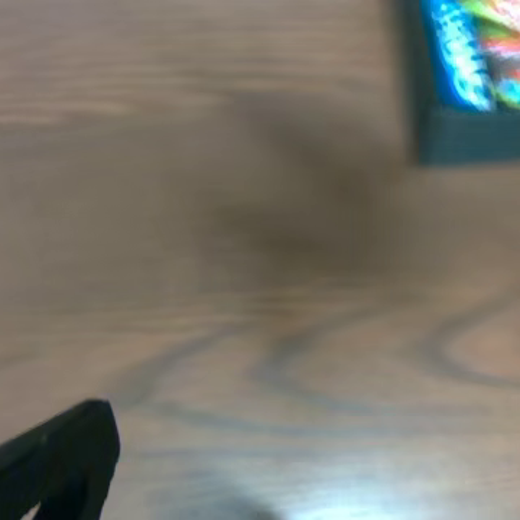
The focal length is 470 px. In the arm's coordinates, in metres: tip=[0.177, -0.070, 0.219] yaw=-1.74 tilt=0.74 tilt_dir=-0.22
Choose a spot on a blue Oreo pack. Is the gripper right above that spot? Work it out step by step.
Blue Oreo pack: at (465, 85)
Spot straight below the gripper: (312, 407)
Offset right in the picture ≈ 0.103 m
Offset up in the picture ≈ 0.217 m
Picture right, in the arm's axes = (cos(yaw), sin(yaw)) = (cos(-1.74), sin(-1.74)) = (-0.168, -0.986)
Picture up, in the arm's axes = (-sin(yaw), cos(yaw)) = (0.986, -0.168)
Move = offset right × picture right + offset up × picture up = 0.103 × (-0.168, -0.986) + 0.217 × (0.986, -0.168) = (0.197, -0.138) m
New position = tip + move = (0.177, -0.070) + (0.197, -0.138) = (0.374, -0.208) m
Length of the move = √(0.197² + (-0.138)²) = 0.241 m
Lined up (within 0.02 m)? 0.241 ≥ 0.02, so no
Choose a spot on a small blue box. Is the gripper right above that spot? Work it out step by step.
Small blue box: at (460, 136)
Spot straight below the gripper: (312, 407)
Offset right in the picture ≈ 0.098 m
Offset up in the picture ≈ 0.181 m
Picture right, in the arm's axes = (cos(yaw), sin(yaw)) = (cos(-1.74), sin(-1.74)) = (-0.168, -0.986)
Picture up, in the arm's axes = (-sin(yaw), cos(yaw)) = (0.986, -0.168)
Move = offset right × picture right + offset up × picture up = 0.098 × (-0.168, -0.986) + 0.181 × (0.986, -0.168) = (0.162, -0.127) m
New position = tip + move = (0.177, -0.070) + (0.162, -0.127) = (0.339, -0.197) m
Length of the move = √(0.162² + (-0.127)²) = 0.206 m
Lined up (within 0.02 m)? 0.206 ≥ 0.02, so no
